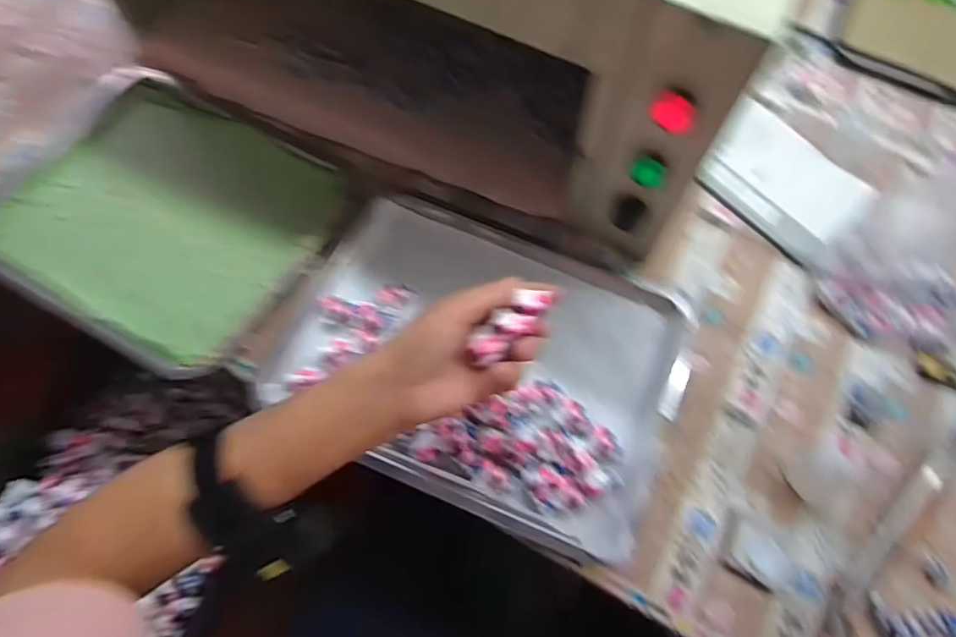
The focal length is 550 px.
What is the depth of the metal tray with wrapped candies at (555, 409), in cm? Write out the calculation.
Edge pixels: (295, 298), (658, 448)
Actual size ≈ 36.3 cm
Size in pixels = √((658 − 295)² + (448 − 298)²) = 393 px
Depth = focal length × actual size / size in pixels = 550 × 36.3 / 393 = 50.8 cm
